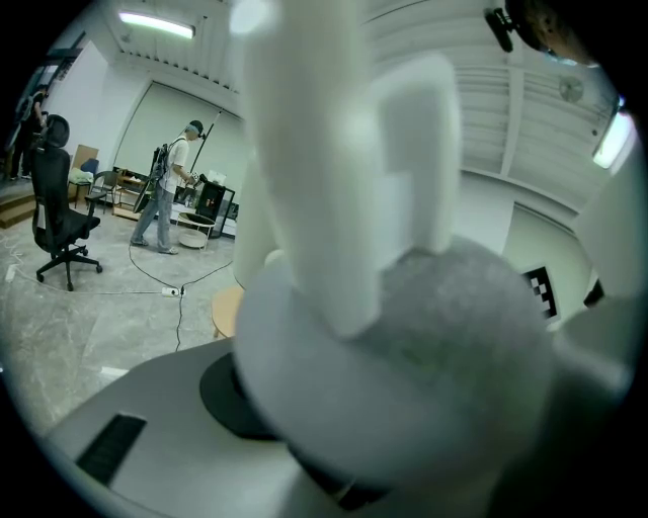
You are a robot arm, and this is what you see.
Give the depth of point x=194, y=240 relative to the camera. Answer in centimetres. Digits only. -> 179.3
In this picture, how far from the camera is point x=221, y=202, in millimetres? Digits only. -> 2370
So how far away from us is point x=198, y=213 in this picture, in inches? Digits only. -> 87.3
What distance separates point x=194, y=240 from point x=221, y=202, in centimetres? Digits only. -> 93.2
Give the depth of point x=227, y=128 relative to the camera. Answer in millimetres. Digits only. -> 2149
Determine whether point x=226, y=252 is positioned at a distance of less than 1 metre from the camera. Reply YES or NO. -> NO.
